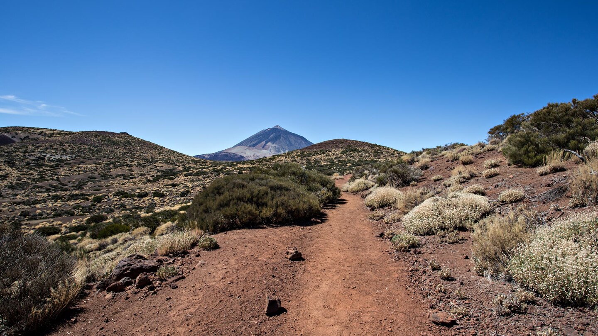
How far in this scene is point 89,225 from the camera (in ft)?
62.0

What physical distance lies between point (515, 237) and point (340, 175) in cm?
2406

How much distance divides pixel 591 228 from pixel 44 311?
26.0 ft

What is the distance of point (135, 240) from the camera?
11.2 meters

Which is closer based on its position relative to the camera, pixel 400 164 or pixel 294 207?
pixel 294 207

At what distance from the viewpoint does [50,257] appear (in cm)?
457

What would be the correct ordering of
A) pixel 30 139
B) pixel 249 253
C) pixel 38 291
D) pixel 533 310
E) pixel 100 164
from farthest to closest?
pixel 30 139, pixel 100 164, pixel 249 253, pixel 38 291, pixel 533 310

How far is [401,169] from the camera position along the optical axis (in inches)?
602

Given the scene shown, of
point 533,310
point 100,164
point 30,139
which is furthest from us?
point 30,139

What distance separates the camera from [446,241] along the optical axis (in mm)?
6098

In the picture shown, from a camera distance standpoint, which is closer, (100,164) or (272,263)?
(272,263)

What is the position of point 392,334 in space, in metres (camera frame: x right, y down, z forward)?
(1.25, 2.22, 3.34)

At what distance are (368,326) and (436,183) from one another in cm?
1070

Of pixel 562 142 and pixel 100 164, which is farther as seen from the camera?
pixel 100 164

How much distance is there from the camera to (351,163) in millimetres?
39094

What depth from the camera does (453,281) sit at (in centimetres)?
442

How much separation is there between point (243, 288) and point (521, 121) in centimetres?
2474

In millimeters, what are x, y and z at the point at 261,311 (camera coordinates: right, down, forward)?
(-581, 2248, 3916)

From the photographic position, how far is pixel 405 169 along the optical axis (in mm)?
15531

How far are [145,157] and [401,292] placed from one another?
68877 millimetres

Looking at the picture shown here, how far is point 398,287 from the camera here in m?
4.56

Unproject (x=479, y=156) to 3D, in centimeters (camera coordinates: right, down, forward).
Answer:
(1043, -69, 1453)

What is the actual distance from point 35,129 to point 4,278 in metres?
95.8
